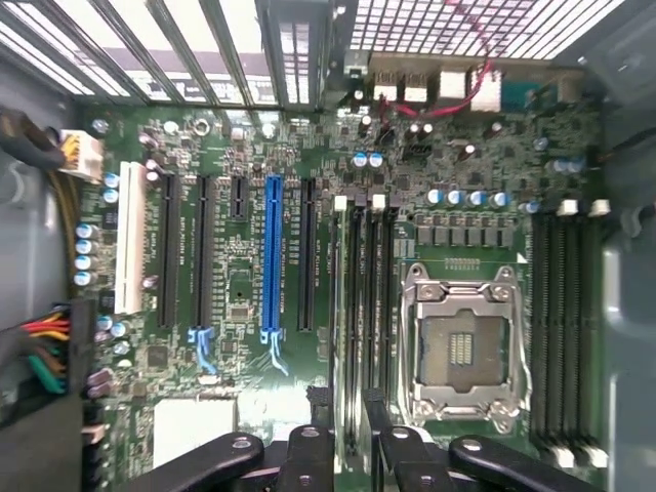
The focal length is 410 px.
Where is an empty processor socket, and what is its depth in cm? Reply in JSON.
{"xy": [466, 354], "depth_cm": 24.4}
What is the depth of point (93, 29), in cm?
16.4
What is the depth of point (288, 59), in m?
0.184
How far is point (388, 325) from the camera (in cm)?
24.3
